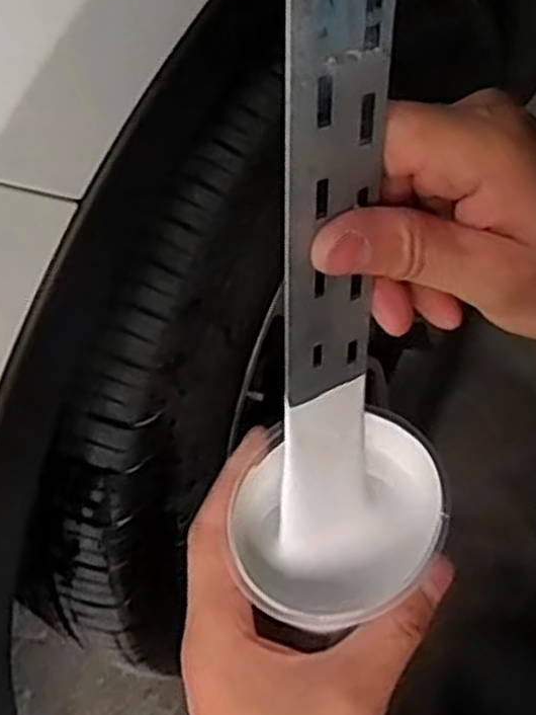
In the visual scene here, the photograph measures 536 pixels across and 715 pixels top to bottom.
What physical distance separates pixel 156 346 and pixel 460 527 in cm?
66.0

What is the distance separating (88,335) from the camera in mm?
497

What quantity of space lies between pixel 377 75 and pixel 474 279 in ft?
0.217

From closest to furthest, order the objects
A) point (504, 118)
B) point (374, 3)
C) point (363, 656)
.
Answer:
1. point (374, 3)
2. point (504, 118)
3. point (363, 656)

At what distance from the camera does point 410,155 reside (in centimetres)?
20.8

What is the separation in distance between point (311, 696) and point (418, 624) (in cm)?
4.4

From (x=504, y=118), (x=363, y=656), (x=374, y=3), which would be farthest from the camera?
(x=363, y=656)

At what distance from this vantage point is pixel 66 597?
60.2 centimetres

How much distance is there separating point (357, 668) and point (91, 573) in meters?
0.328

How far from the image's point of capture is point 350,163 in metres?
0.209

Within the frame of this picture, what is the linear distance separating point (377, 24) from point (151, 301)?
0.327 m

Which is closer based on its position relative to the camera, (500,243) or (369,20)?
(369,20)

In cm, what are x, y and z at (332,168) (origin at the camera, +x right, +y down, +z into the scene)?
(1.8, -5.3, 20.6)

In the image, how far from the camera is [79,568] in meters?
0.579

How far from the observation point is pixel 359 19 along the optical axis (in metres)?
0.179

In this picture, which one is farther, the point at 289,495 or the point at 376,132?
the point at 289,495

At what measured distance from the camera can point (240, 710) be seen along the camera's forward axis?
29.1cm

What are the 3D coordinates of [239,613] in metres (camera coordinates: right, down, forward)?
(-0.007, 0.086, 0.298)

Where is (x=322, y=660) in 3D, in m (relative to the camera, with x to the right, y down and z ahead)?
(0.021, 0.101, 0.290)

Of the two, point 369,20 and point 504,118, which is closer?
point 369,20

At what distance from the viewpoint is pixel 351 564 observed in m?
0.314

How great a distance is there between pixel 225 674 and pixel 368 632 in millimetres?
51

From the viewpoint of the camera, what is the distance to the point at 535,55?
90.2 cm
